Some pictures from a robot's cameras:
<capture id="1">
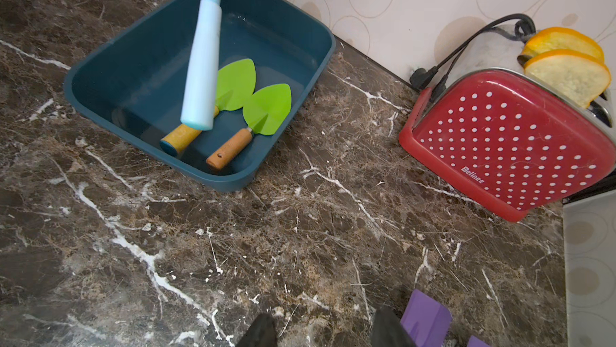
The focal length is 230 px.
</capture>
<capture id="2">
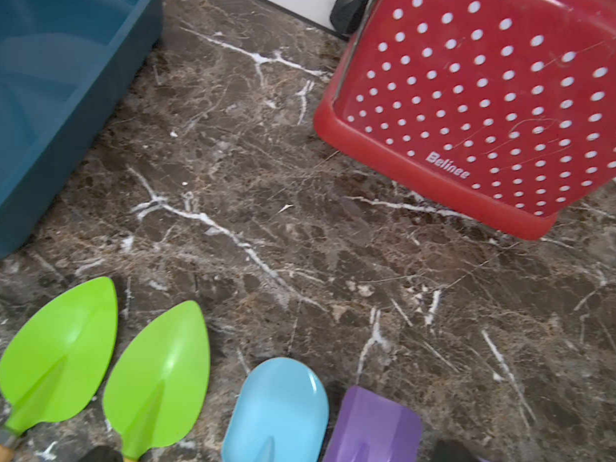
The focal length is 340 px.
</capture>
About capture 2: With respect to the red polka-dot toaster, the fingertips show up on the left side of the frame.
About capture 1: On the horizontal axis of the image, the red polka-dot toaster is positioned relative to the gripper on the right.
